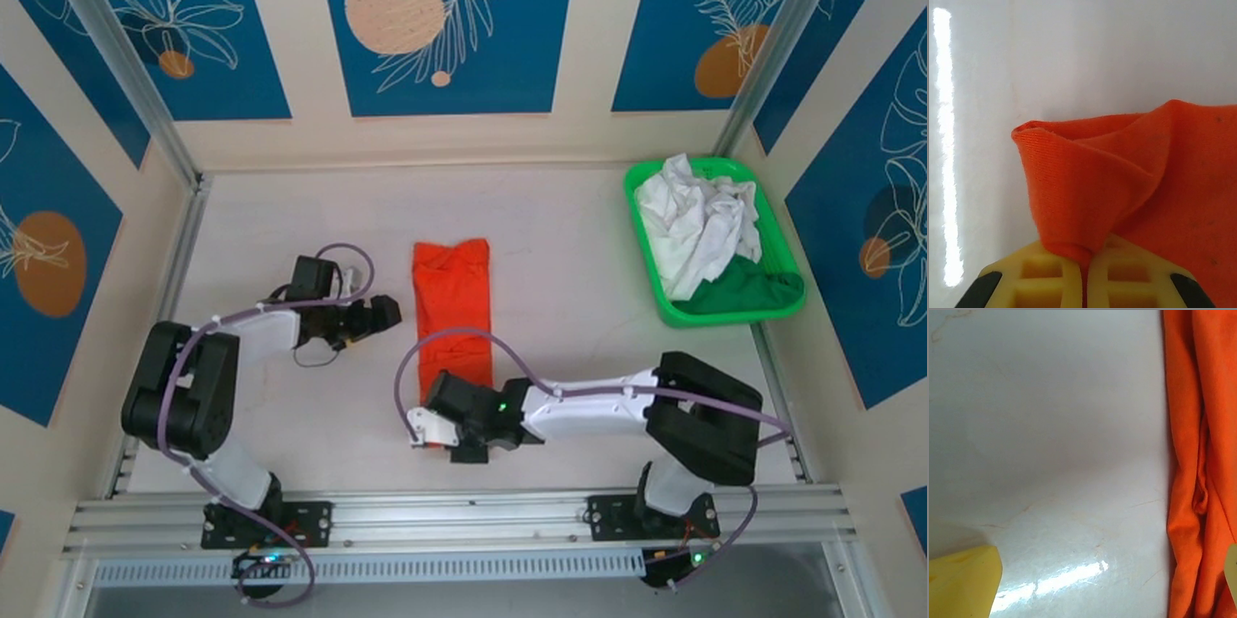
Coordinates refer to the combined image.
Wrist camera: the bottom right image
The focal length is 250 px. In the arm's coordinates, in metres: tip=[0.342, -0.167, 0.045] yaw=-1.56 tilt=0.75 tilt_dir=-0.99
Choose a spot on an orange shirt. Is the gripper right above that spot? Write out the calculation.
Orange shirt: at (1230, 438)
Where the gripper would land: (1076, 537)
Error right in the image ≈ 0.088 m
Error up in the image ≈ 0.044 m
Image right, in the arm's axes = (cos(yaw), sin(yaw)) = (cos(-1.56), sin(-1.56)) = (0.011, -1.000)
Image up, in the arm's axes = (-sin(yaw), cos(yaw)) = (1.000, 0.011)
Move = error right × image right + error up × image up = 0.088 × (0.011, -1.000) + 0.044 × (1.000, 0.011) = (0.045, -0.088) m
Goal = tip + move = (0.342, -0.167) + (0.045, -0.088) = (0.387, -0.255) m
Length of the move = √(0.045² + (-0.088)²) = 0.099 m
Lined up (within 0.02 m)? 0.099 ≥ 0.02, so no
